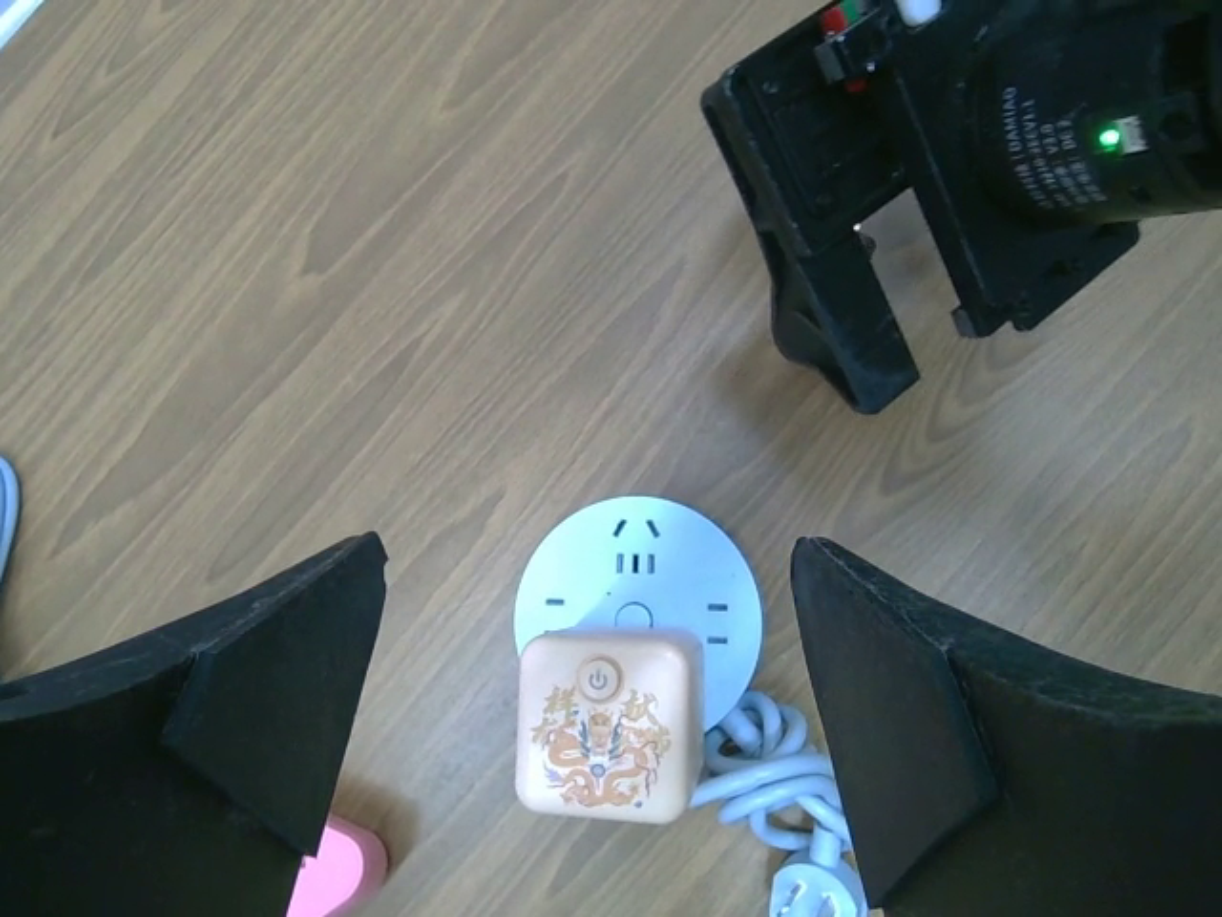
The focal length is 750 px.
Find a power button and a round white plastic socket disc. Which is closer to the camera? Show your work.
Power button: at (600, 679), depth ≈ 23.4 cm
Round white plastic socket disc: at (631, 562), depth ≈ 30.0 cm
Compare the depths: 23.4 < 30.0
Answer: power button
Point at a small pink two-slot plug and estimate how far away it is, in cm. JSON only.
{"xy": [337, 879], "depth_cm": 29.8}
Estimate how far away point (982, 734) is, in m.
0.075
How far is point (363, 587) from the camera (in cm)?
14.0
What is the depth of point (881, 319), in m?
0.207
